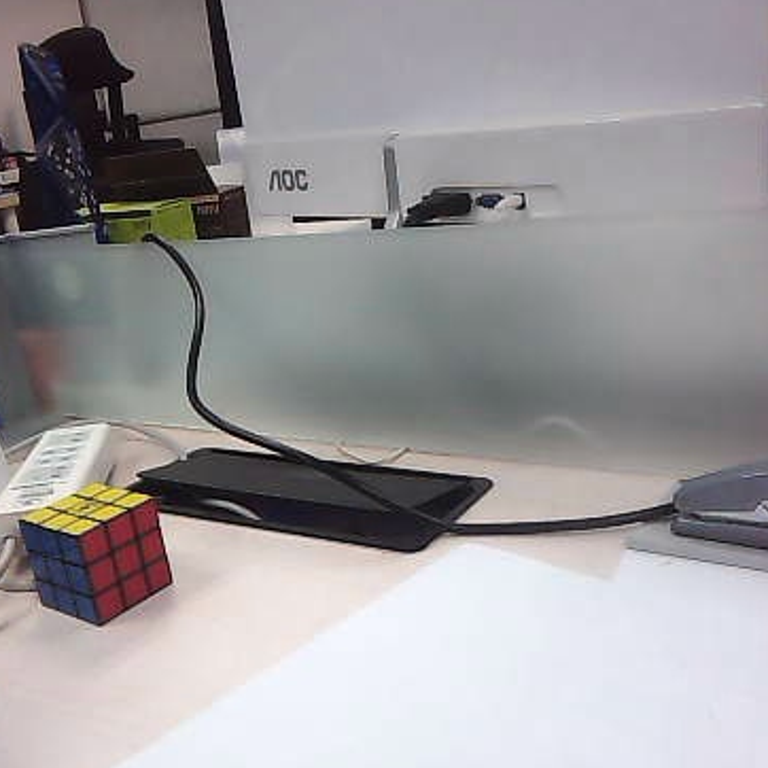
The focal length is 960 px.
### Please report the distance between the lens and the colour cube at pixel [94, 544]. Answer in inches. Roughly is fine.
21 inches

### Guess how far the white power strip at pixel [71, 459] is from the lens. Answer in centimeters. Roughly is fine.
71 centimeters

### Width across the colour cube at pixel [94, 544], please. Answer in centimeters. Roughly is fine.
8 centimeters

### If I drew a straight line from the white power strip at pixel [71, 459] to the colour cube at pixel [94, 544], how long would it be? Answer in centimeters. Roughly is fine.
18 centimeters

